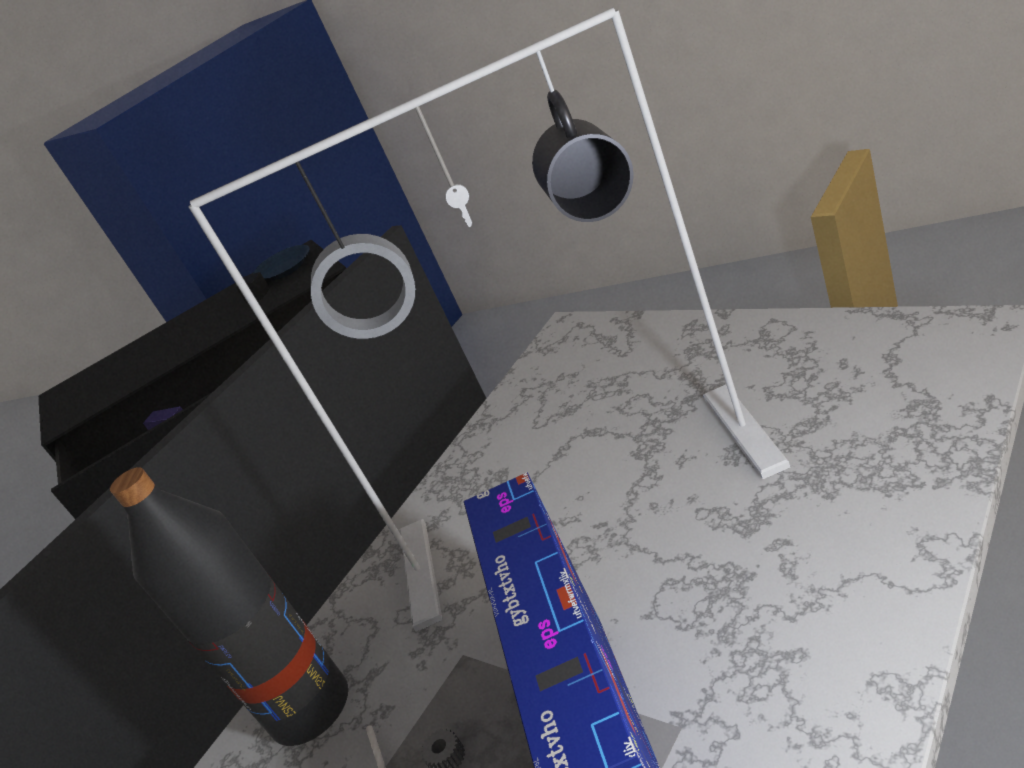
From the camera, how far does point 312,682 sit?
85.9cm

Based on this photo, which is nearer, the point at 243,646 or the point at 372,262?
the point at 243,646

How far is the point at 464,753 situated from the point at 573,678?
27.3cm

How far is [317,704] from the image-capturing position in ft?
2.839

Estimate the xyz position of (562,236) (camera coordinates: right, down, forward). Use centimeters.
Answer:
(17.4, -50.7, 315.6)

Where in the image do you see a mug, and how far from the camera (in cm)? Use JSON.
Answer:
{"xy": [581, 167], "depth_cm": 85.0}

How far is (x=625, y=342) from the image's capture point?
4.025 ft

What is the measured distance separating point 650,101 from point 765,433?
203.5 cm

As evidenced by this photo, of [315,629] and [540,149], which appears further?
[315,629]

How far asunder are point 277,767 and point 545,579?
0.394 metres

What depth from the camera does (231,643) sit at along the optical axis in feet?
2.622

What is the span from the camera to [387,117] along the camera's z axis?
75.8 centimetres

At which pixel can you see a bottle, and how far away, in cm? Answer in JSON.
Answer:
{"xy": [230, 611], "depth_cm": 78.7}

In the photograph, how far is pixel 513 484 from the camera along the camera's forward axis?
750mm

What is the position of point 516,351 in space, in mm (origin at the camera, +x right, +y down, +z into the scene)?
(15, -110, 3106)

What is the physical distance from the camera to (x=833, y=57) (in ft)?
8.411

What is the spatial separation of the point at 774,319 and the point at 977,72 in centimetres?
181.1

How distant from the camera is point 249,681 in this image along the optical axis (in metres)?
0.825

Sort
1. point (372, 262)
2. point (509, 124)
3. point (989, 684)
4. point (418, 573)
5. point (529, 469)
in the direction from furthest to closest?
point (509, 124) > point (989, 684) > point (372, 262) > point (529, 469) > point (418, 573)
